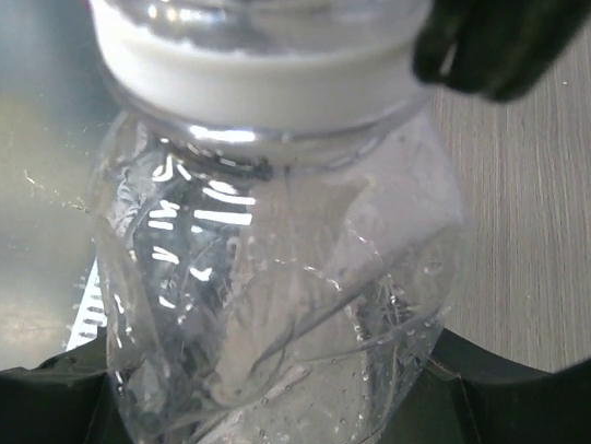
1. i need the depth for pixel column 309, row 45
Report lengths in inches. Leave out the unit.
20.0
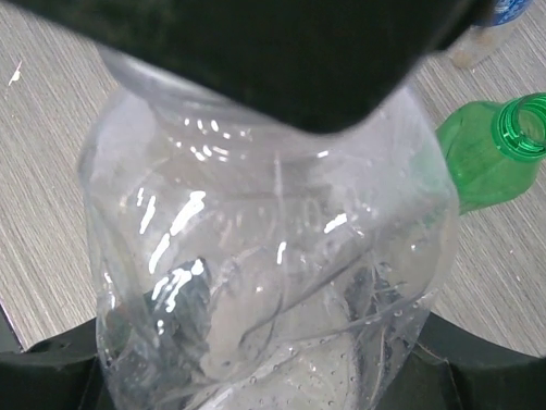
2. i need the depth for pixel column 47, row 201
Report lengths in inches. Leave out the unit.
14.1
